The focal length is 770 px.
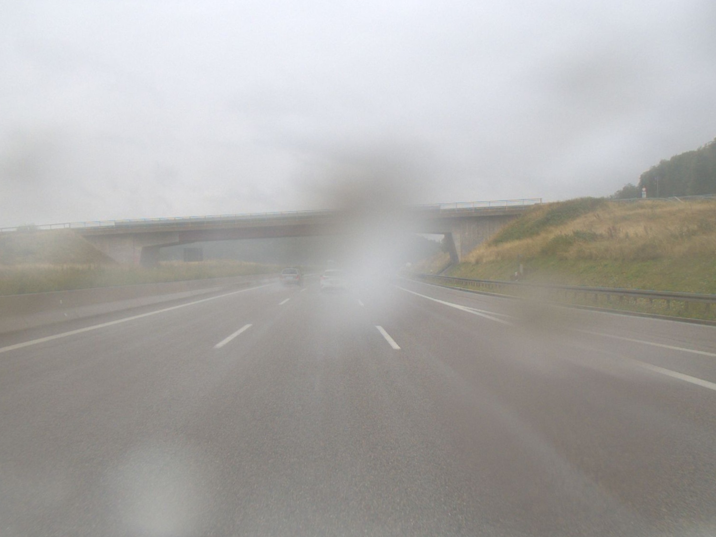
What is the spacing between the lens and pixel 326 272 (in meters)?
45.1

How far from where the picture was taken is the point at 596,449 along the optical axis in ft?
21.7

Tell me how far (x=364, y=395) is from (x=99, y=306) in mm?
16303

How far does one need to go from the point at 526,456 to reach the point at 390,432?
142cm

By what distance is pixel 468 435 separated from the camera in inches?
284

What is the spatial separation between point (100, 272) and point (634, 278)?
2572 centimetres

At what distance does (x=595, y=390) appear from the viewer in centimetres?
1006

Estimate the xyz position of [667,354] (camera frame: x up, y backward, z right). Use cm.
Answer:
(-151, -1444, 575)

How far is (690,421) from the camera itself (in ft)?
26.3

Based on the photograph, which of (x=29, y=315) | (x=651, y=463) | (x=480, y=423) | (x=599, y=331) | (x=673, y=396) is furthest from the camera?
(x=599, y=331)

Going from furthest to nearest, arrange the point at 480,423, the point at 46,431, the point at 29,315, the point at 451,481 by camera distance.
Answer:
the point at 29,315
the point at 480,423
the point at 46,431
the point at 451,481

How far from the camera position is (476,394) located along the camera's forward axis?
9.71 m

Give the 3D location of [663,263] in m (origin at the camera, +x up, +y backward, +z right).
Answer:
(0.20, -38.07, 14.98)

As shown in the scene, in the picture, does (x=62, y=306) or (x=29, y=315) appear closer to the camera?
(x=29, y=315)

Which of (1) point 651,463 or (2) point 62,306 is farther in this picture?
(2) point 62,306

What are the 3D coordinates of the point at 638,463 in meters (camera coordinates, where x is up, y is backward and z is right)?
(-1.49, -6.24, 2.25)

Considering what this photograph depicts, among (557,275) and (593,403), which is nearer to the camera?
(593,403)

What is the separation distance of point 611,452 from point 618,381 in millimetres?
4359

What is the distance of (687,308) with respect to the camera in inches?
1106

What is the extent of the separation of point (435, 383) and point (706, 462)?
4545 millimetres

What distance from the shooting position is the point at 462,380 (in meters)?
10.8

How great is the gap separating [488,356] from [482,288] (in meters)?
43.4

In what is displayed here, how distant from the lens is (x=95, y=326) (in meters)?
19.4
